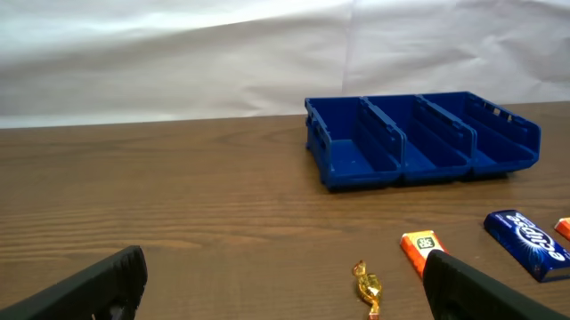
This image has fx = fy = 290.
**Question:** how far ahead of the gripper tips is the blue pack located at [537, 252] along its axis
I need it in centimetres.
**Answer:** 15.4 centimetres

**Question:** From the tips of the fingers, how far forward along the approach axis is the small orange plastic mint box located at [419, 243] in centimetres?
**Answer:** 16.6 centimetres

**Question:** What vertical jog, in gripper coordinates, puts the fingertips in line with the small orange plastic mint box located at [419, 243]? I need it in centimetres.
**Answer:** down: 13.5 centimetres

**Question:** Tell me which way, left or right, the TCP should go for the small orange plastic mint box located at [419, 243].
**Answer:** right

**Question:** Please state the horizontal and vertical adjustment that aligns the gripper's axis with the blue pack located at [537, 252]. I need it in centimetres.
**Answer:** right: 24.1 centimetres and down: 12.8 centimetres

